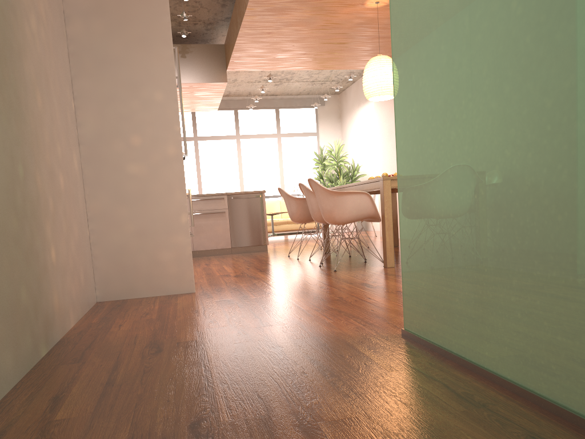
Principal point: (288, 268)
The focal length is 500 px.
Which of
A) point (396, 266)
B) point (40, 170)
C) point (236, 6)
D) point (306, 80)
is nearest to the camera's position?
point (40, 170)

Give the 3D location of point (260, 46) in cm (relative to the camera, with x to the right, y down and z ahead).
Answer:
(-37, -299, 677)

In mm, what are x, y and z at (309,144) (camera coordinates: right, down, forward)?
(533, -3121, 12681)

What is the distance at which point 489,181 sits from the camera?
1.50m

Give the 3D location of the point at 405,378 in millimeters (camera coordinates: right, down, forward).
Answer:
(381, 360, 1650)

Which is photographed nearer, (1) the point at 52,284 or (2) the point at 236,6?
(1) the point at 52,284

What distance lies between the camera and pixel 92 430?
55.6 inches

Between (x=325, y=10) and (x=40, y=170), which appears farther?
(x=325, y=10)

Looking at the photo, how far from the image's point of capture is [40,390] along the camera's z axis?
5.88 feet

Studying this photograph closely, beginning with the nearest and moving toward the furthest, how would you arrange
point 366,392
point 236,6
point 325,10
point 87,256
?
point 366,392 → point 87,256 → point 325,10 → point 236,6

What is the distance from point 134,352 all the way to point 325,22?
5.22 m

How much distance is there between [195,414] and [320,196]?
341 cm

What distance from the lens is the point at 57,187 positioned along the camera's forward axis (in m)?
2.84

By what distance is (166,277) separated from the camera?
3.82m

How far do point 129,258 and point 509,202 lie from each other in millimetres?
2948

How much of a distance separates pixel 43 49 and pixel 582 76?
273 centimetres

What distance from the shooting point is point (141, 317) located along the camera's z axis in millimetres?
3015

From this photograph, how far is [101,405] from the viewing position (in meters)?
1.60

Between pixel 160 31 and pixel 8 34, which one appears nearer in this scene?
pixel 8 34

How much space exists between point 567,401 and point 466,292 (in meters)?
0.50

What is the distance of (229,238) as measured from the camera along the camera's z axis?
7.38 meters

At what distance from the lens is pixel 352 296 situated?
126 inches

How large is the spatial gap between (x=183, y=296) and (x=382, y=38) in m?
4.97
